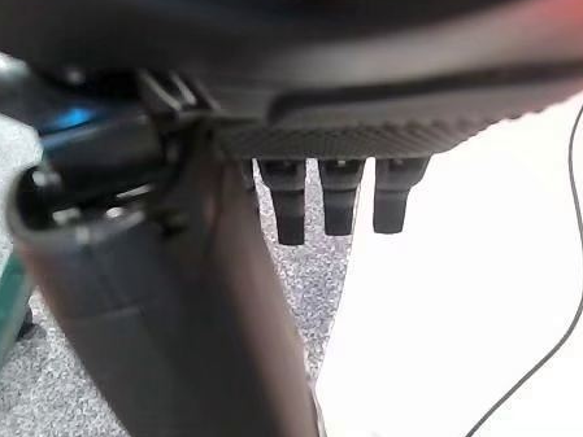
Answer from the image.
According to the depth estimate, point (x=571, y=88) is 5.3 centimeters from the camera.
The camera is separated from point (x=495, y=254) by 45.8 centimeters.
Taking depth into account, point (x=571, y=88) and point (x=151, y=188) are 5.7 centimeters apart.
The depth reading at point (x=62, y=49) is 4.6 centimeters.
